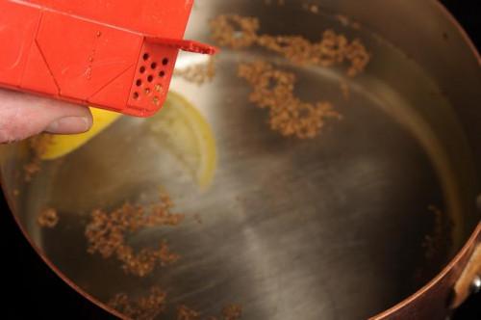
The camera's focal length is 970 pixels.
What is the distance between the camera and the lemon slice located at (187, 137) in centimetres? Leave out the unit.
43.6

